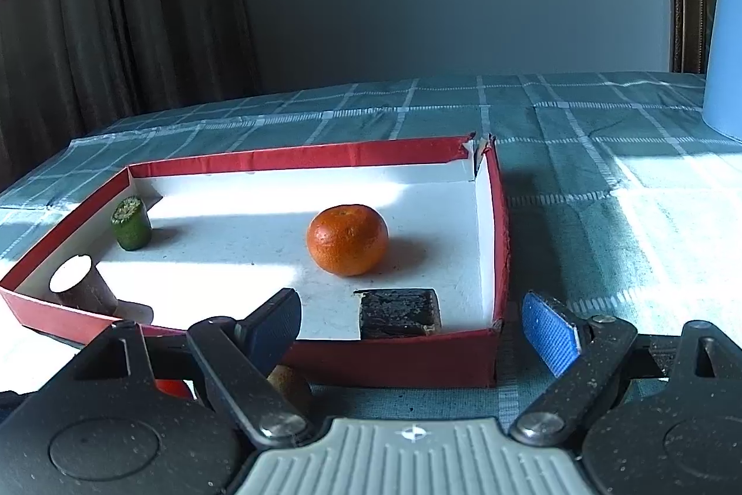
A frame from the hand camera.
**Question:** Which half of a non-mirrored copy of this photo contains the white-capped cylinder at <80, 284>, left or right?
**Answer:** left

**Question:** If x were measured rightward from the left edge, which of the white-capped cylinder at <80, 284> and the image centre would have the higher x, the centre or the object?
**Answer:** the centre

